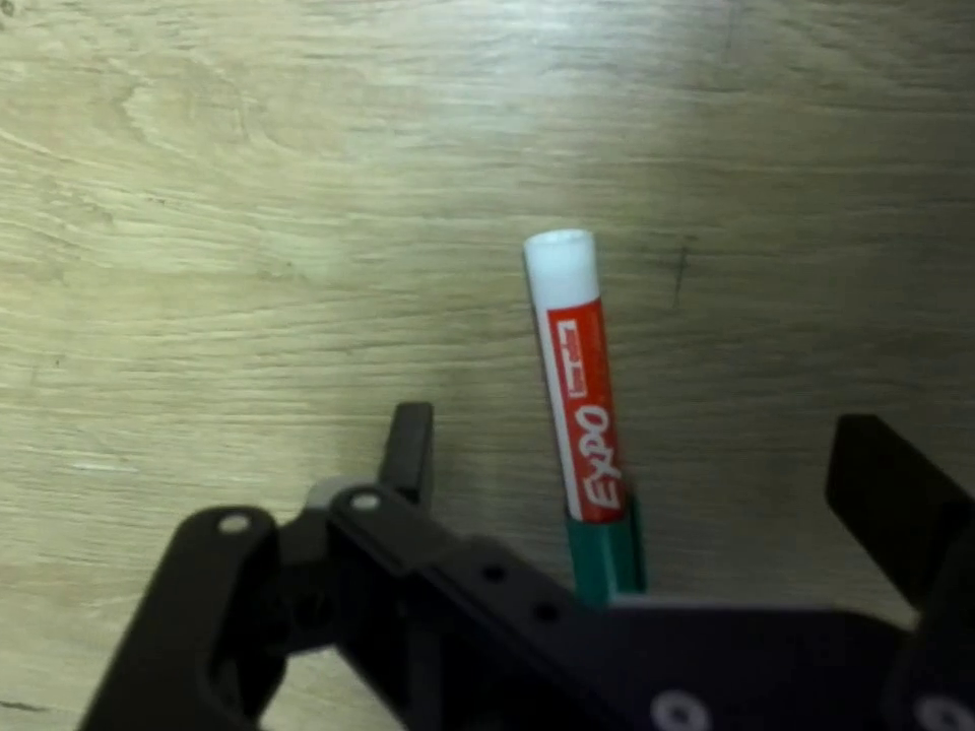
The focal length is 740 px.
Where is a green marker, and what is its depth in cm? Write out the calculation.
Pixel: (604, 534)
Endpoints: (553, 422), (615, 412)
Span in pixels = √((615 - 553)² + (422 - 412)²) = 63 px
Real span ≈ 1.8 cm
Distance = focal length · real span / span in pixels = 740 · 1.8 / 63 = 21.1 cm
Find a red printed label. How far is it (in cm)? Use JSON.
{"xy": [577, 328], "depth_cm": 20.3}
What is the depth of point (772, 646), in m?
0.089
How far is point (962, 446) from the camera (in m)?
0.213
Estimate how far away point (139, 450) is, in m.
0.239
